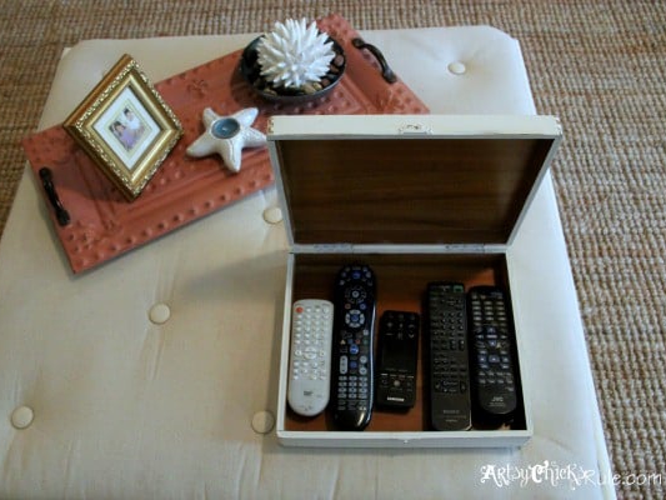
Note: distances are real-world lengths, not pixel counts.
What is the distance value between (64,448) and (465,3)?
1284 millimetres

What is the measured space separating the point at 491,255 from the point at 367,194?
186mm

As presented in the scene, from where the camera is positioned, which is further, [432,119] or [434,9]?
[434,9]

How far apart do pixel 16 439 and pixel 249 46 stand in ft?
2.06

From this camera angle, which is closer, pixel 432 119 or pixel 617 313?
pixel 432 119

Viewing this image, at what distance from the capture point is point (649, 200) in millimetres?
1179

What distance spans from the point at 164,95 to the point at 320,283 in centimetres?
41

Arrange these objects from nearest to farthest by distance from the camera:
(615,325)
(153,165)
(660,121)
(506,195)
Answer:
1. (506,195)
2. (153,165)
3. (615,325)
4. (660,121)

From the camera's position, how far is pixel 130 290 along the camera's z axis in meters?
0.78

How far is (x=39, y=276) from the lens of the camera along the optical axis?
79 centimetres

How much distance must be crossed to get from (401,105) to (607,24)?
0.81 meters

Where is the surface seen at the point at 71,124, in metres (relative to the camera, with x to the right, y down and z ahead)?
(-0.33, -0.16, 0.75)

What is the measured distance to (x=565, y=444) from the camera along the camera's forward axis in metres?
0.67

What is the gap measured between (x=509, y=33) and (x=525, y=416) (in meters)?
1.05

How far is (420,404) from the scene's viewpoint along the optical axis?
682mm

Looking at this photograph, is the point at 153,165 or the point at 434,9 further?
the point at 434,9

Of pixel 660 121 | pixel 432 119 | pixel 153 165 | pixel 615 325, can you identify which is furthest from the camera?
pixel 660 121

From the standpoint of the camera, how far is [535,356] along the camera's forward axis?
2.35 feet

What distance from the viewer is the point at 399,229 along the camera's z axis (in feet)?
2.38

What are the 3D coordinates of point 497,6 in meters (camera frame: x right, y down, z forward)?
(0.39, -0.58, 1.45)

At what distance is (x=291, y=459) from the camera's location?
661 mm

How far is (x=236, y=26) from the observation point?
1441mm

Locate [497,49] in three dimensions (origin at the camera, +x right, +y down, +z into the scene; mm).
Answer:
(261, -318, 970)
